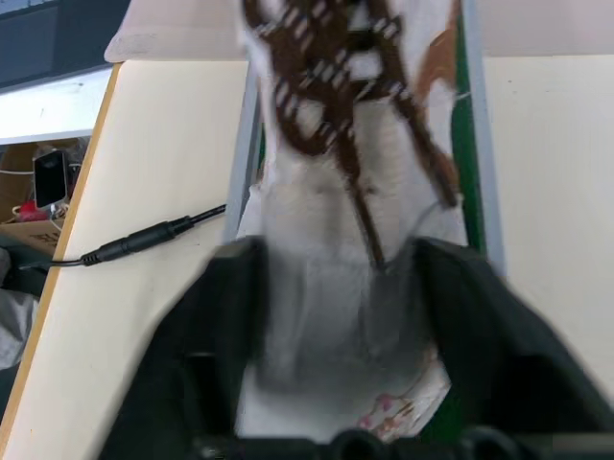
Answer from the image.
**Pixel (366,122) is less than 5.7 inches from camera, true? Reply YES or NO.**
YES

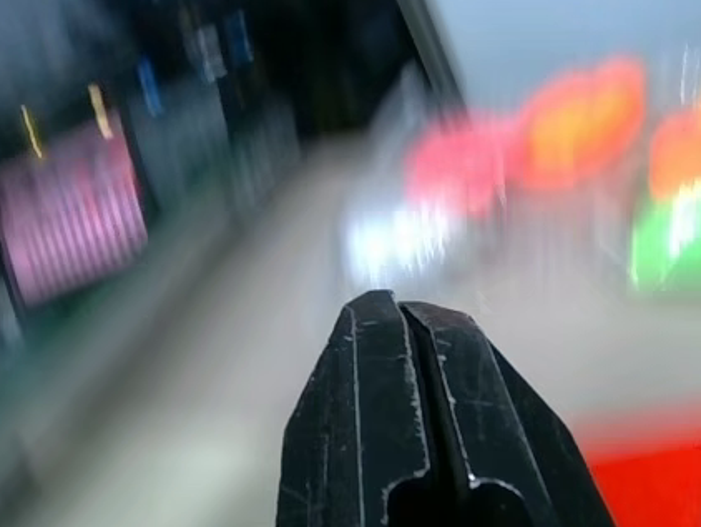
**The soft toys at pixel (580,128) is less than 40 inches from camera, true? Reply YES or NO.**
YES

